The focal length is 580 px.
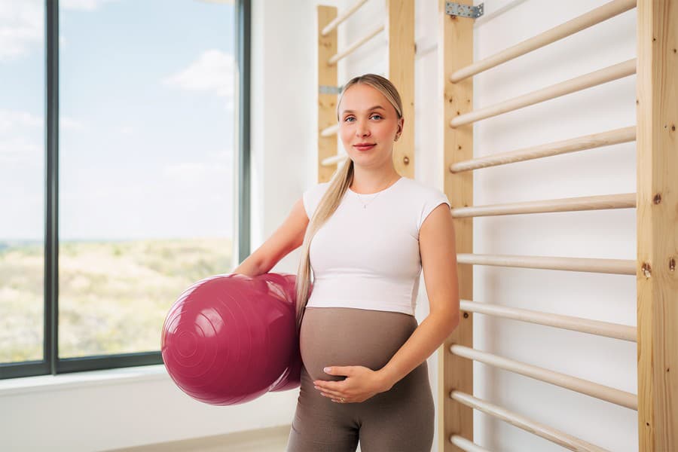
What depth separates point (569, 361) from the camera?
1493 mm

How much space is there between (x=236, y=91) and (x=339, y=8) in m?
0.71

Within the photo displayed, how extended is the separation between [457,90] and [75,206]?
192cm

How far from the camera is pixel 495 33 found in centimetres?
175

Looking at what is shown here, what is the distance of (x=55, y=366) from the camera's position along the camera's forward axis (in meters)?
2.63

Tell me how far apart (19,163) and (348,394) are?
219 cm

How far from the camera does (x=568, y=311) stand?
1.49m

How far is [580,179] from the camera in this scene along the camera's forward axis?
1.46 m

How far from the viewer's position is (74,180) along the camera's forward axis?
2768 mm

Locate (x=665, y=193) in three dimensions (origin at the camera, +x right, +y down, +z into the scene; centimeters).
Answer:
(62, -6, 109)

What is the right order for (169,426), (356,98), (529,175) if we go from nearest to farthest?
(356,98) → (529,175) → (169,426)

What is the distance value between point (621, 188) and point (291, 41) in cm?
205

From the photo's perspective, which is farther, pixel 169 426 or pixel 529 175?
pixel 169 426

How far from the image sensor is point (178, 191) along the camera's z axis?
9.86ft

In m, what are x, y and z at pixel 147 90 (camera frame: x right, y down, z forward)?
(-0.98, -0.70, 2.96)

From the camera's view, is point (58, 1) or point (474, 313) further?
point (58, 1)

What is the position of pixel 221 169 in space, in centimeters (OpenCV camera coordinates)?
(-63, -30, 311)

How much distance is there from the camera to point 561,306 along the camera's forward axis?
1513mm

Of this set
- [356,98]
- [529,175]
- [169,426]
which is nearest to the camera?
[356,98]

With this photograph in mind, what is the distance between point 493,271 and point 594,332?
0.49 m

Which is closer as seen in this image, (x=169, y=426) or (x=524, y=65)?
(x=524, y=65)

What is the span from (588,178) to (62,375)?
2358 mm

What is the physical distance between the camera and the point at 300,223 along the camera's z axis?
1.55m
